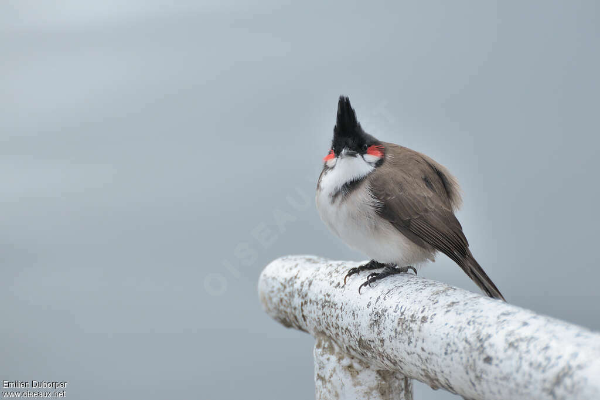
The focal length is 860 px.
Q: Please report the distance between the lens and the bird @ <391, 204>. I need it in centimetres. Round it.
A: Approximately 54 cm.
